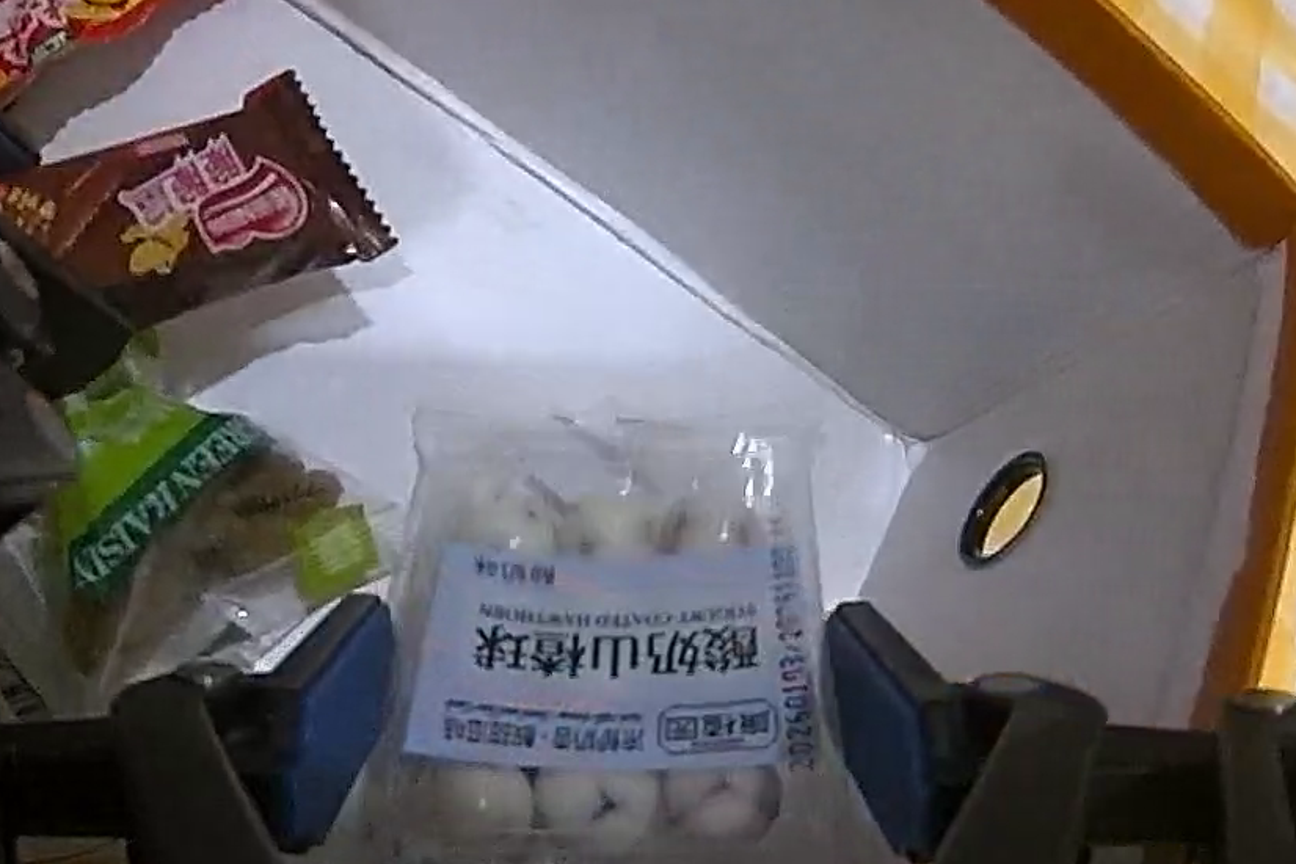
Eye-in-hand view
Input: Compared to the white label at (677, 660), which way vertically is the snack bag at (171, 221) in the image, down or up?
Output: up
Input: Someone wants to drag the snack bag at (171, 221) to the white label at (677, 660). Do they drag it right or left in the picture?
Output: right
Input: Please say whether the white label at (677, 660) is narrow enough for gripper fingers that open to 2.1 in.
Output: Yes.
